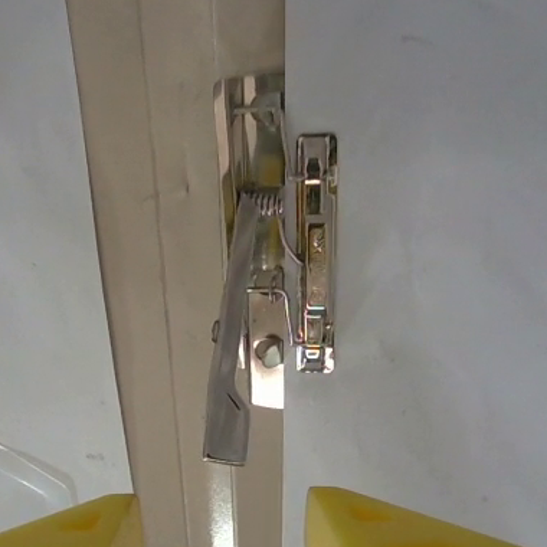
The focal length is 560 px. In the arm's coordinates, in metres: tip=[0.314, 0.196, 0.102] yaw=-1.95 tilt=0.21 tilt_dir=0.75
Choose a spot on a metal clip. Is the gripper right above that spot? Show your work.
Metal clip: pixel (274, 318)
Where the gripper would land: (273, 323)
Gap right in the image ≈ 0.000 m
Gap up in the image ≈ 0.002 m
Image right, in the arm's axes = (cos(yaw), sin(yaw)) = (cos(-1.95), sin(-1.95)) = (-0.370, -0.929)
Image up, in the arm's axes = (-sin(yaw), cos(yaw)) = (0.929, -0.370)
Move = gap right · image right + gap up · image up = 0.000 · (-0.370, -0.929) + 0.002 · (0.929, -0.370) = (0.002, -0.001) m
Target = tip + move = (0.314, 0.196) + (0.002, -0.001) = (0.316, 0.195) m
Distance to move = √(0.002² + (-0.001)²) = 0.002 m
Lined up (within 0.02 m)? 0.002 < 0.02, so yes
